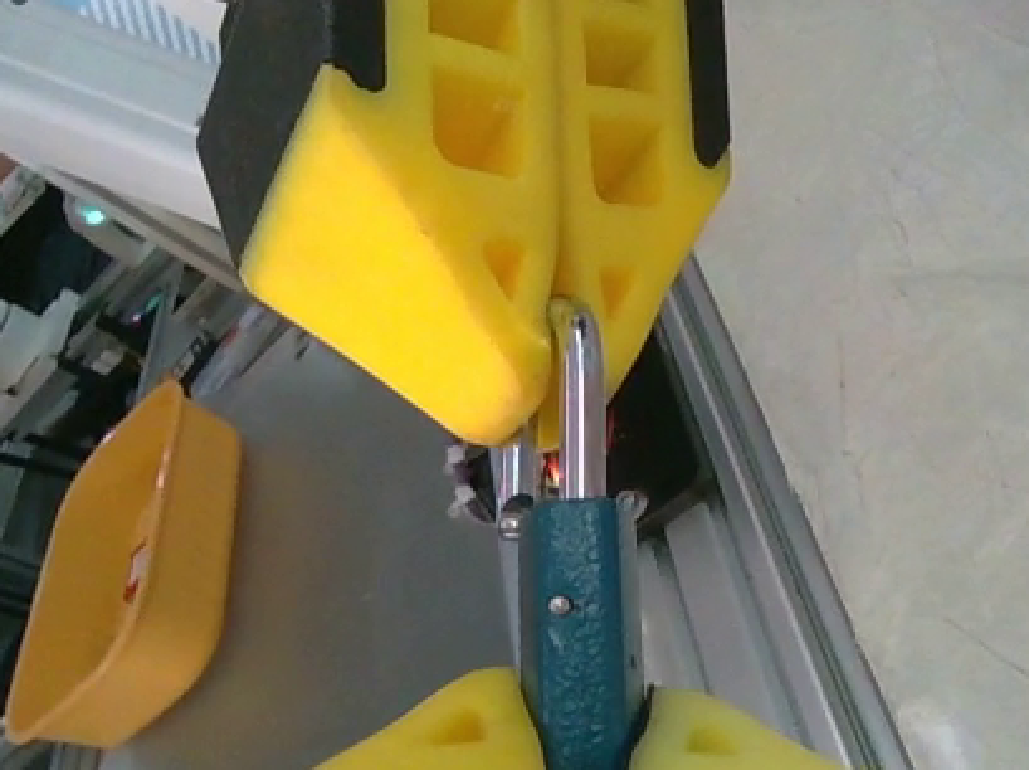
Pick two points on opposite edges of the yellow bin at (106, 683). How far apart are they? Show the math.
Physical size: about 23.2 cm
Opposite edges: (92, 746), (185, 399)
Size in pixels = sqrt((185 - 92)^2 + (746 - 399)^2) = 359 px
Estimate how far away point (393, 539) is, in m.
0.539
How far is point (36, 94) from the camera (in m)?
0.358
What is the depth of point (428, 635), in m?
0.477
